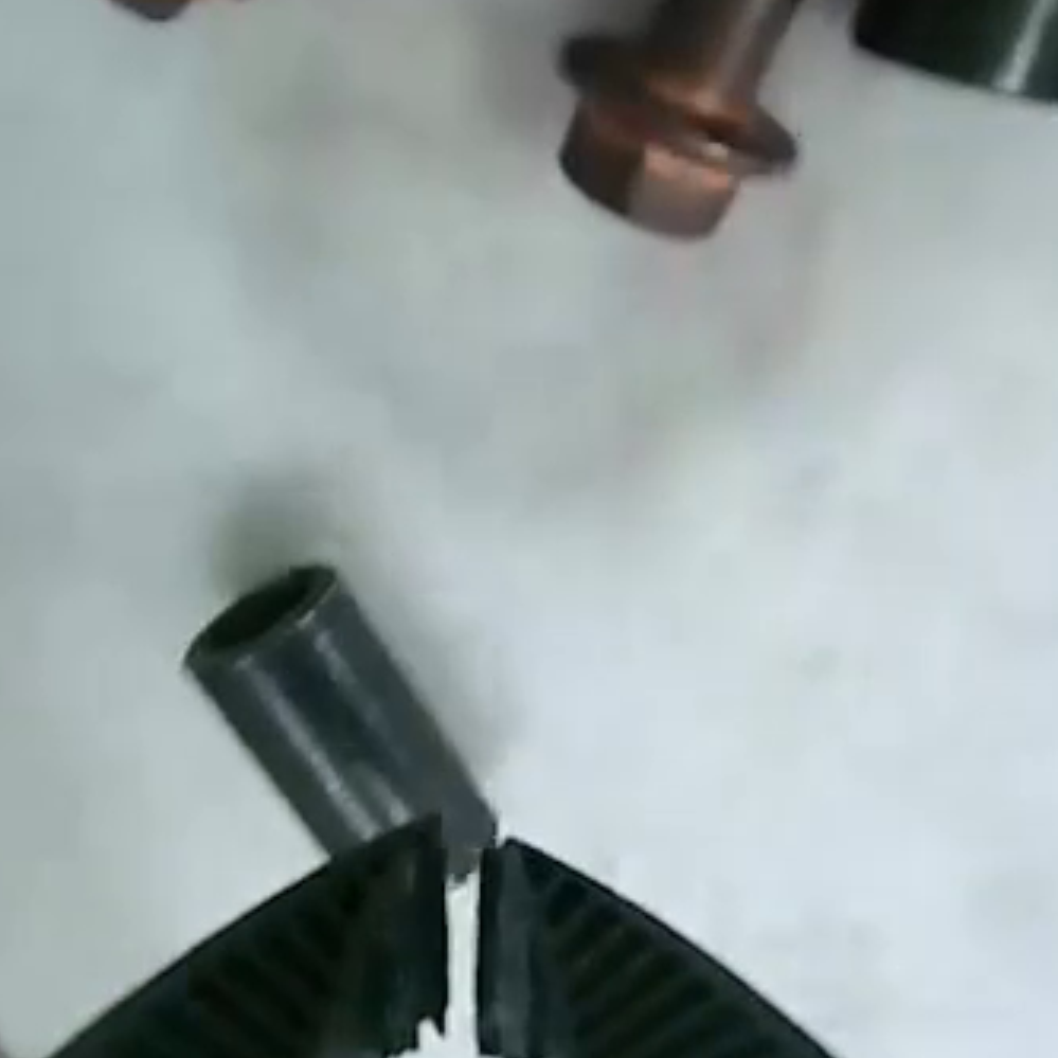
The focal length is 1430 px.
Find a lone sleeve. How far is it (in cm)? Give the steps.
Position in the image: (328, 710)
Edges: (278, 784), (415, 692)
Size in pixels = sqrt((415 - 278)^2 + (784 - 692)^2) = 165 px
Actual size ≈ 1.7 cm
Depth = focal length * actual size / size in pixels = 1430 * 1.7 / 165 = 14.7 cm
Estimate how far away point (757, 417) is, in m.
0.142
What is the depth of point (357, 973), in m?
0.111
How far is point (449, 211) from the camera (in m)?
0.135
